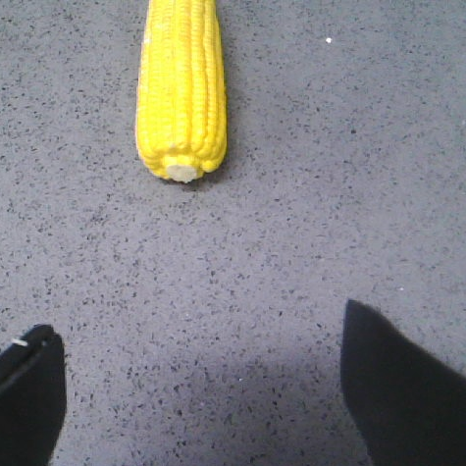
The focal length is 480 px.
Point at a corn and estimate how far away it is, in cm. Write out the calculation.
Position in the image: (181, 95)
Edge pixels: (137, 91), (224, 91)
Size in the image = 224 - 137 = 87 px
Actual size: about 4.9 cm
Distance from the camera = focal length * actual size / size in the image = 480 * 4.9 / 87 = 27.0 cm
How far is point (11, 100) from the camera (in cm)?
30.9
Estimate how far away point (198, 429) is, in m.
0.226
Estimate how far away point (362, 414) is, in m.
0.107
